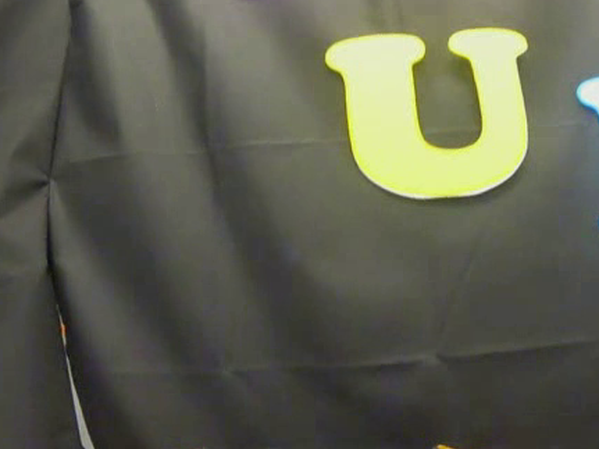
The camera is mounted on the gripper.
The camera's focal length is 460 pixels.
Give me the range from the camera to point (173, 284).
Approximately 659 mm.
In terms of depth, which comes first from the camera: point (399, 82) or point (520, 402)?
Point (520, 402).
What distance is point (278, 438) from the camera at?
Approximately 639 mm.
